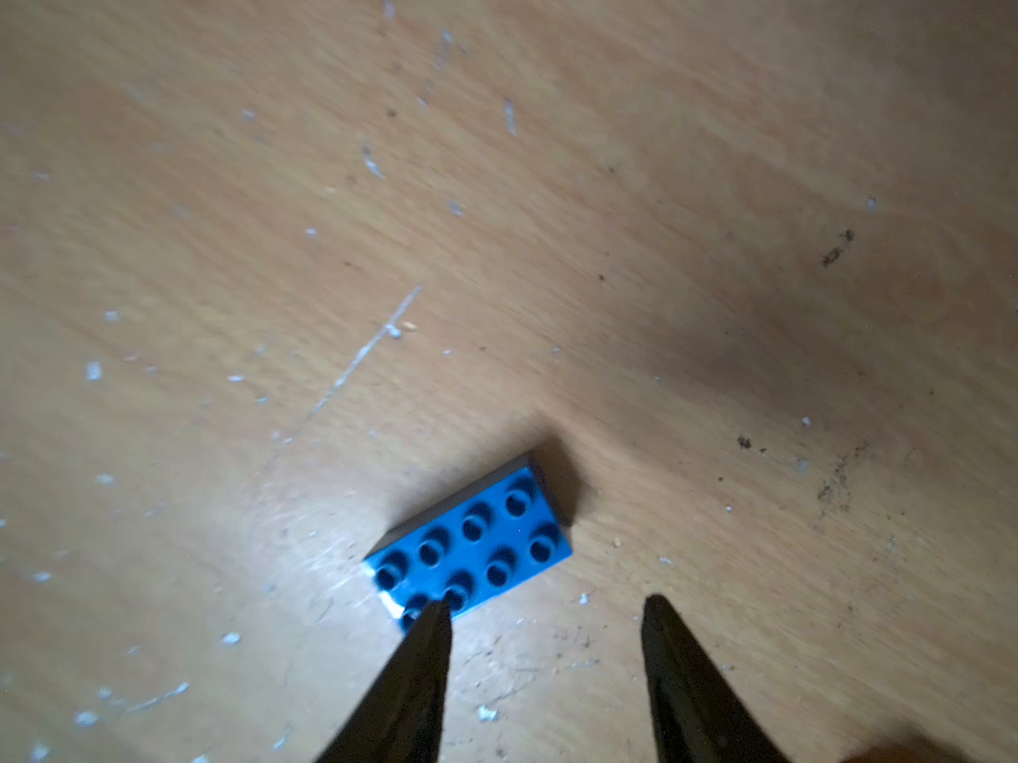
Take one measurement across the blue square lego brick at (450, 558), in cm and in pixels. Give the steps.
True size ≈ 6.3 cm
Edges: (381, 598), (550, 503)
Size in the image = √((550 - 381)² + (598 - 503)²) = 194 px
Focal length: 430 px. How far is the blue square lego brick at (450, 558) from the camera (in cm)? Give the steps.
Distance from the camera = focal length × true size / size in the image = 430 × 6.3 / 194 = 14.0 cm
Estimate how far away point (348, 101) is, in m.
0.145
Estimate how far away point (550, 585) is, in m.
0.158
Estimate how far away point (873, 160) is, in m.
0.141
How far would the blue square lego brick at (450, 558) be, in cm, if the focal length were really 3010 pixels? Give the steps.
Distance from the camera = focal length × true size / size in the image = 3010 × 6.3 / 194 = 97.7 cm
